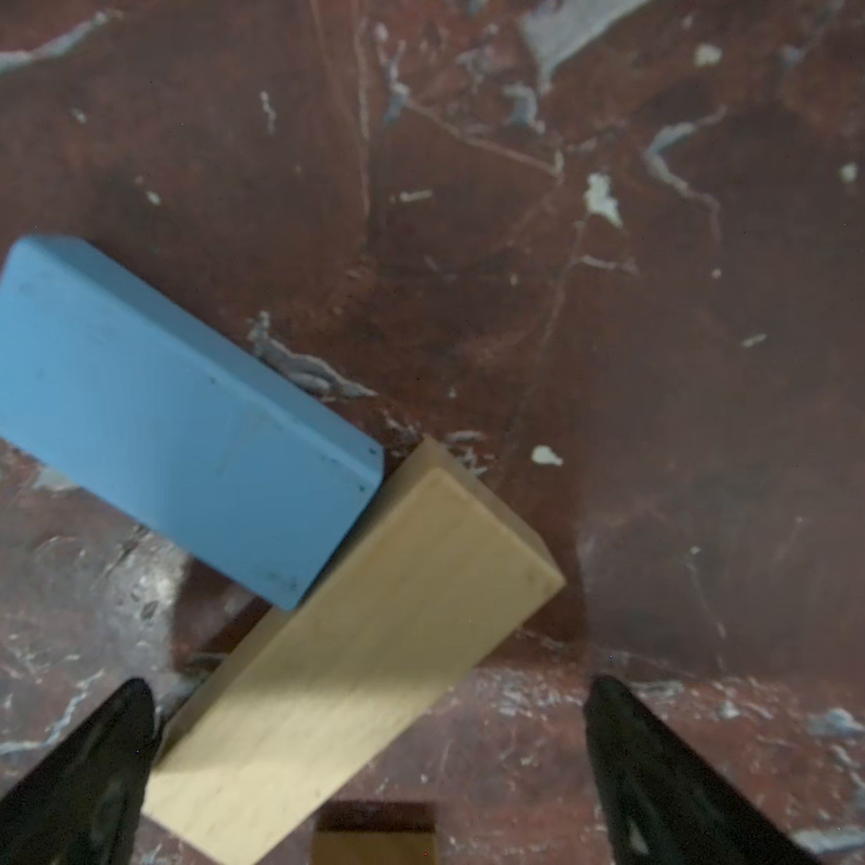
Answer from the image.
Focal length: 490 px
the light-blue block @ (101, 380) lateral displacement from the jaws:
4.0 cm left
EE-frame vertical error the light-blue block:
6.1 cm up
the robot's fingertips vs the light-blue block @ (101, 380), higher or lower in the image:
lower
